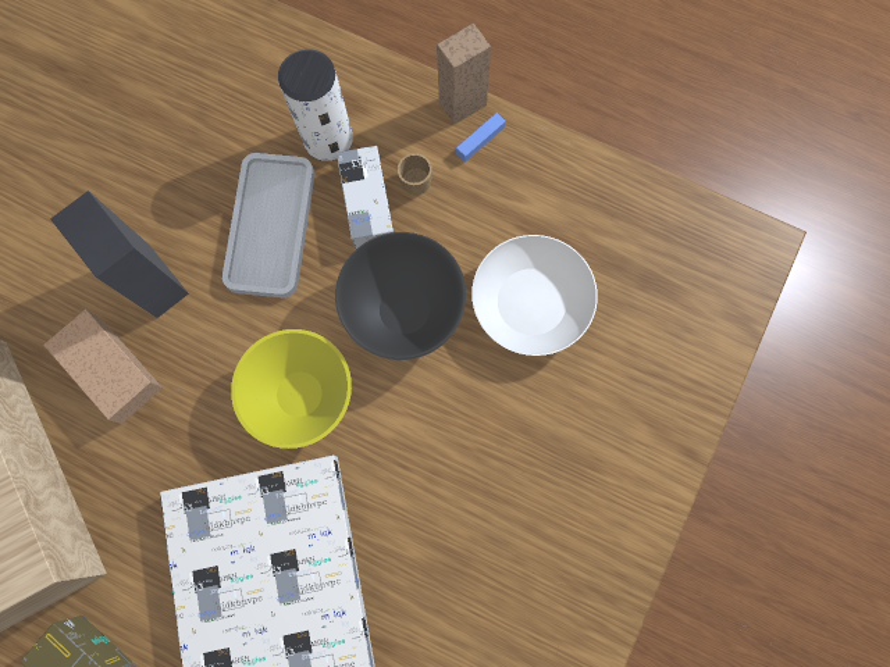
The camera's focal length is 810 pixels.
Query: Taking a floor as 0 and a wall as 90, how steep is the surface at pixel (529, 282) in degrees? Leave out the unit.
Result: 0
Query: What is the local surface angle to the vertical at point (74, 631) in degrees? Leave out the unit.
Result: 1
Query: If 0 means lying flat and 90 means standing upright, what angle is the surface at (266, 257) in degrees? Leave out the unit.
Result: 0
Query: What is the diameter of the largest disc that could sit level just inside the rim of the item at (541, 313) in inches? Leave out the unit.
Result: 5
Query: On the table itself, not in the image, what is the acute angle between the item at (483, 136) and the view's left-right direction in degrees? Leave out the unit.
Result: 43
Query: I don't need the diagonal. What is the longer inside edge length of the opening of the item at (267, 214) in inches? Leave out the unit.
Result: 5
